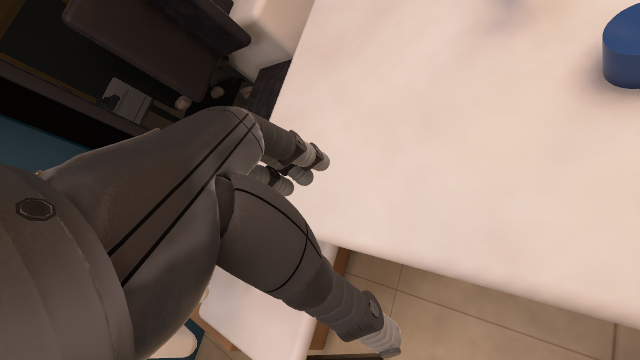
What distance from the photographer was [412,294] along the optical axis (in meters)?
1.13

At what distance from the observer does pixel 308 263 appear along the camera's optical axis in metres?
0.09

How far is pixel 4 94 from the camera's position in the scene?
99.3cm

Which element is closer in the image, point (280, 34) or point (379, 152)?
point (379, 152)

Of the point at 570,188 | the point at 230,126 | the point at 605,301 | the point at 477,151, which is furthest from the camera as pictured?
the point at 477,151

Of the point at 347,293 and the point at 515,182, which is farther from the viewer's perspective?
the point at 515,182

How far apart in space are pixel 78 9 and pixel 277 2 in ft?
2.13

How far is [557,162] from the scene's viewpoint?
0.37 meters

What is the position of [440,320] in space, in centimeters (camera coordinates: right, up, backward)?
(40.7, -47.5, -104.2)

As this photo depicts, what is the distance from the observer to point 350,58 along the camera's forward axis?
27.81 inches

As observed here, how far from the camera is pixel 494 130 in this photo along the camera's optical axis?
1.423 feet

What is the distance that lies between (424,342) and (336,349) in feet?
1.22

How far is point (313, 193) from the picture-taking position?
61.8cm

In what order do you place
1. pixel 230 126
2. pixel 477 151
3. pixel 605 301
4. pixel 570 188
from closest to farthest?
pixel 230 126 < pixel 605 301 < pixel 570 188 < pixel 477 151

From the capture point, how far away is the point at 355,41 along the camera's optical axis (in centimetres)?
71.8

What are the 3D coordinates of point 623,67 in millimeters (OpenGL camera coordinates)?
(327, 121, -332)

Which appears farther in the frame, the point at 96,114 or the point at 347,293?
the point at 96,114

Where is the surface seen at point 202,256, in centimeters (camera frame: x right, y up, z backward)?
(-2.5, -1.6, -6.5)

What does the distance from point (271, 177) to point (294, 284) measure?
0.10 m

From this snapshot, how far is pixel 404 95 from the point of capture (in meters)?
0.56

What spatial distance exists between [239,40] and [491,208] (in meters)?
1.05

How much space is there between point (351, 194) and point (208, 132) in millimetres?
478
